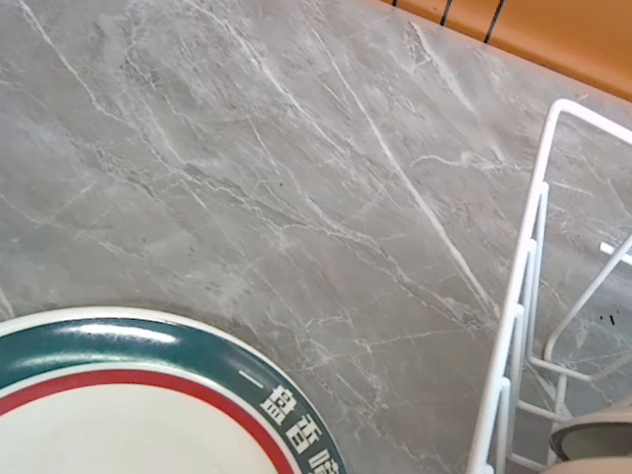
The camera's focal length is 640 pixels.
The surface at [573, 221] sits 37.3 cm from the camera.
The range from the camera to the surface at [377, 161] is 37.5 cm.
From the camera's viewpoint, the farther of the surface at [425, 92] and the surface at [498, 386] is the surface at [425, 92].
